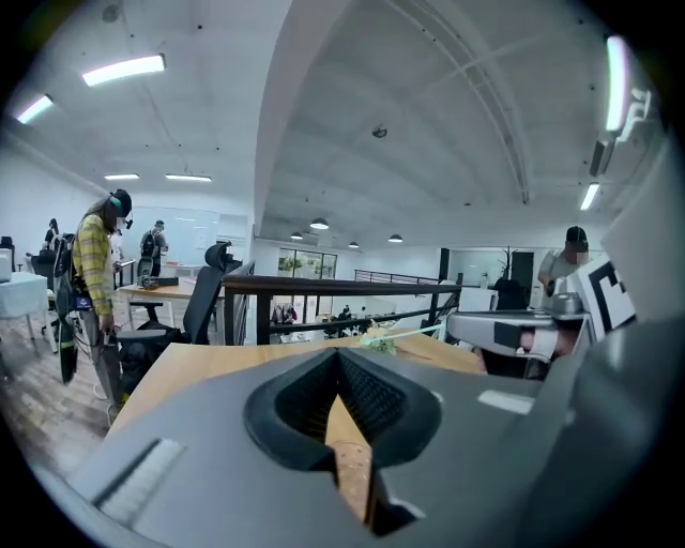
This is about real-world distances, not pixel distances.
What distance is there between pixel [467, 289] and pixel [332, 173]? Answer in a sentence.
Taking depth into account, pixel [467, 289] and pixel [332, 173] are 418 centimetres apart.
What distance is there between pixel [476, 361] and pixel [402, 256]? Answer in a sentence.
Taking depth into account, pixel [476, 361] and pixel [402, 256] are 672 centimetres apart.
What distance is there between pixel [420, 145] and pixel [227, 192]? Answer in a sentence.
Taking depth into account, pixel [420, 145] and pixel [227, 192] are 529 centimetres apart.
